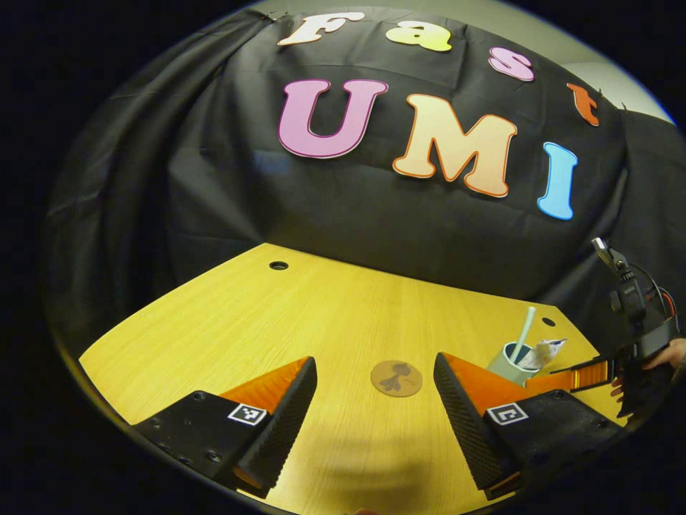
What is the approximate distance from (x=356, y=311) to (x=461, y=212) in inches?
16.69

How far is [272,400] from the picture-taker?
8.5 cm

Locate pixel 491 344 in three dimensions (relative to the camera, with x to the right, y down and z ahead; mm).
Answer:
(310, 213, 381)

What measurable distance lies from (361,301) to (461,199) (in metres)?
0.418

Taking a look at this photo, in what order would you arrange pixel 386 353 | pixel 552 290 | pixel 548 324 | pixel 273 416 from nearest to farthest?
pixel 273 416 → pixel 386 353 → pixel 548 324 → pixel 552 290

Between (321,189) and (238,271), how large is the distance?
1.121 feet

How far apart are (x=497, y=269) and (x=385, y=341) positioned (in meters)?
0.485

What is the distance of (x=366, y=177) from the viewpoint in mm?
595

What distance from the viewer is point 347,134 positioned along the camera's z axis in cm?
54.1

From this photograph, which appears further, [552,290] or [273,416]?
[552,290]

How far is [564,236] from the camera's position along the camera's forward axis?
488 mm

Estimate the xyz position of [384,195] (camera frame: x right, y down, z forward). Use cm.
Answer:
(11.1, -19.5, 60.5)

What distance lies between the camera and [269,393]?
9.1 centimetres

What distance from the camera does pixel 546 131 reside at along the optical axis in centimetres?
39.4

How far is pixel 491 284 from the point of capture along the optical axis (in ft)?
2.050

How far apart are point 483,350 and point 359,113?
720mm

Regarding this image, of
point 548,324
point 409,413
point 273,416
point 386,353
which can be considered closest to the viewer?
point 273,416

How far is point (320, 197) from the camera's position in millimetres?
643

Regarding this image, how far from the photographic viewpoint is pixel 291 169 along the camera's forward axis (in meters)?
0.623

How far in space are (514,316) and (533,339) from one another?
0.126 m

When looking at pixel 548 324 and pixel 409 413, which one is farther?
pixel 548 324

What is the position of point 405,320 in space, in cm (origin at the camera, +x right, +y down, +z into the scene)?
(13.0, 15.3, 45.5)

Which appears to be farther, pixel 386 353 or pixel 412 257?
pixel 412 257
